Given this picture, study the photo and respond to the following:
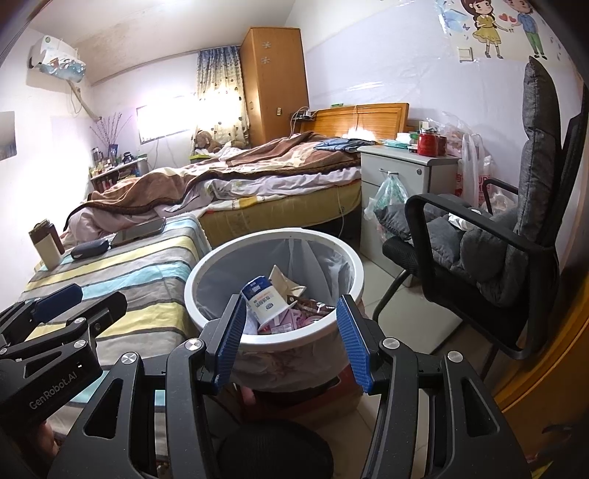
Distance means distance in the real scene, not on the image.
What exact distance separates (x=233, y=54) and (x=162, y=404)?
10.962 feet

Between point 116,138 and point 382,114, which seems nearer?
point 382,114

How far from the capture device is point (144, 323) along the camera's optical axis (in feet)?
0.735

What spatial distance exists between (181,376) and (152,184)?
1154 mm

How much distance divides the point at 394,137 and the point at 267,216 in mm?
878

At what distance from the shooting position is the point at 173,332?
0.717 feet

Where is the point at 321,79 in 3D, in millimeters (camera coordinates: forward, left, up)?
(1772, -324, 1607)

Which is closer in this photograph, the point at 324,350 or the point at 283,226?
the point at 324,350

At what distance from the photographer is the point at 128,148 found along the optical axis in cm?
224.3

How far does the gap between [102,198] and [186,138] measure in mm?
1855

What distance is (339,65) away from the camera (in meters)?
1.451

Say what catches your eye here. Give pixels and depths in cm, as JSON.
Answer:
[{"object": "trash bin", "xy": [236, 258], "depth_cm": 37.5}, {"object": "milk carton", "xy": [263, 300], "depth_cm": 29.0}, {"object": "black armchair", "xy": [479, 240], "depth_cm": 29.2}]

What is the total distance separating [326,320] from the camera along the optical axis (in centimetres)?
21.0

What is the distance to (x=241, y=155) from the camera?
1.745 metres

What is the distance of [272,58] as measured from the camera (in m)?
1.790

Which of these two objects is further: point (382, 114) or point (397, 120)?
point (382, 114)

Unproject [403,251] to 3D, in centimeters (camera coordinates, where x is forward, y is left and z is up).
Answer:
(49.7, -27.7, -1.8)

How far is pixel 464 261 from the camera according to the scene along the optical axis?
13.21 inches
